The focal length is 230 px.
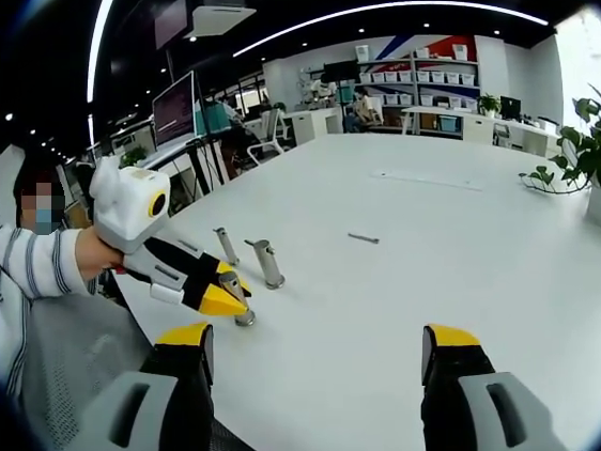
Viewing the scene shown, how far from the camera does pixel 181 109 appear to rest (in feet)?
2.169

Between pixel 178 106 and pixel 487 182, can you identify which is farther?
pixel 178 106

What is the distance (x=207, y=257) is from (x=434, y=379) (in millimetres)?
236

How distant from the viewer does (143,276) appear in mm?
166

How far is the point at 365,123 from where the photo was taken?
408.0 cm

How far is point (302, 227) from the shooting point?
40.6cm

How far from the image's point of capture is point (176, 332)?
0.117 metres

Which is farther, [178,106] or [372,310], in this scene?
[178,106]

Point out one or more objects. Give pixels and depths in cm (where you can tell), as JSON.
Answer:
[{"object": "bare metal pin", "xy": [245, 317]}, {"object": "loose cotter pin", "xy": [364, 239], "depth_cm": 34.0}]

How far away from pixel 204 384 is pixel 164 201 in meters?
0.165

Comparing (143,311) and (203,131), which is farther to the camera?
(203,131)

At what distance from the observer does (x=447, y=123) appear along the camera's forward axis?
3.799 meters

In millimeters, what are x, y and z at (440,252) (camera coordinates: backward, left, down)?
(-278, -199, 38)

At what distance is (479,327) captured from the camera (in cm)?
16.6

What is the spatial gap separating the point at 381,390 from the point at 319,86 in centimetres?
545.4

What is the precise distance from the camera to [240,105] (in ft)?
17.409

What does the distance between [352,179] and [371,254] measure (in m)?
0.302

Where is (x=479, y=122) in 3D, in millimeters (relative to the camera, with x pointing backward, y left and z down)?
(-1880, -2143, -1258)
